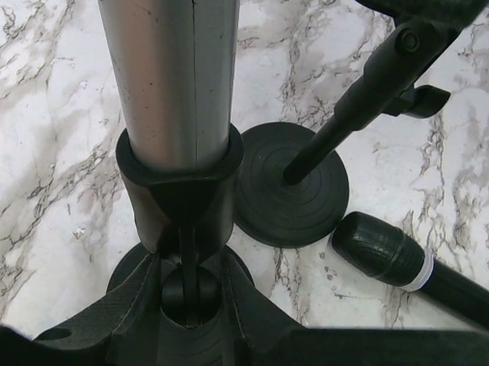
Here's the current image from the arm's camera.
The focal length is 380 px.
[INFO] TCP to the black microphone along tool axis: 0.084 metres
[INFO] the black microphone lateral position vs fingertips: 0.134 metres to the right
